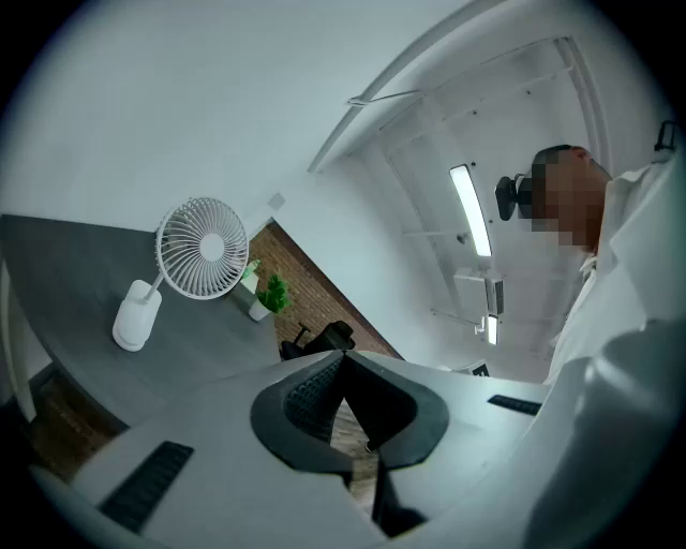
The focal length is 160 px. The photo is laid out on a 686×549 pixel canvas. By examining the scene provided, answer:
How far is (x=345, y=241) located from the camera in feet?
8.190

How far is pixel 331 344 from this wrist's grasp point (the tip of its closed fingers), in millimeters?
2133

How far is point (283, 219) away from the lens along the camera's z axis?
2045 mm

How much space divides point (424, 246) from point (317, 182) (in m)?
2.218

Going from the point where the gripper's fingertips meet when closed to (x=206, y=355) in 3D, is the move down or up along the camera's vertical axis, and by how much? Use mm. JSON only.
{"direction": "down", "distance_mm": 176}

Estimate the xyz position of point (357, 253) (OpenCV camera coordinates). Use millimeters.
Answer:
(255, -323, 2615)

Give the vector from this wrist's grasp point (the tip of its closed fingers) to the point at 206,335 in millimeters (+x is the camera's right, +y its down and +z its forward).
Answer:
(-436, 142, 300)

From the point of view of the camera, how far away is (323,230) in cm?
231.3

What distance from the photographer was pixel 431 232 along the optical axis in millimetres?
2479

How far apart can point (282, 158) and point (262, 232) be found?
1.271 m

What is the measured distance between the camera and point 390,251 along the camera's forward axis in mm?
2909

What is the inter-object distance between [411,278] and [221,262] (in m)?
3.446

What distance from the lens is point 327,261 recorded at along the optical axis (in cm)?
242.1

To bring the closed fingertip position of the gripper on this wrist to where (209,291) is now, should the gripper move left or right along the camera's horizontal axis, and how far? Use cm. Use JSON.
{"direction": "left", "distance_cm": 21.1}

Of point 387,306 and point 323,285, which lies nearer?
point 323,285

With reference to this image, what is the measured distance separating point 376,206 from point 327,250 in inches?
46.25

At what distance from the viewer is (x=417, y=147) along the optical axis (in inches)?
67.91

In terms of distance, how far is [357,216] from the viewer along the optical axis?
2.518m

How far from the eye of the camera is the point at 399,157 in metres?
2.003

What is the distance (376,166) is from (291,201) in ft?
4.823

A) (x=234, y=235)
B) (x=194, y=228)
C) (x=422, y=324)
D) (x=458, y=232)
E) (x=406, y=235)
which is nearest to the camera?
(x=194, y=228)

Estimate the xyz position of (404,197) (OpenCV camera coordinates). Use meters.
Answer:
(1.026, -1.236, 2.422)

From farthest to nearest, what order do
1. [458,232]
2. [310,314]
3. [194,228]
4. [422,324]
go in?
[422,324] > [310,314] > [458,232] > [194,228]

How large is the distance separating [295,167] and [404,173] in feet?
5.433

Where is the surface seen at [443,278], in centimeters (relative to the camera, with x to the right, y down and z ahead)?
(214.5, 10.2, 311.9)

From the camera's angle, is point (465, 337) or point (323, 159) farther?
point (465, 337)

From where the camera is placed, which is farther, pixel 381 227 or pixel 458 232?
pixel 381 227
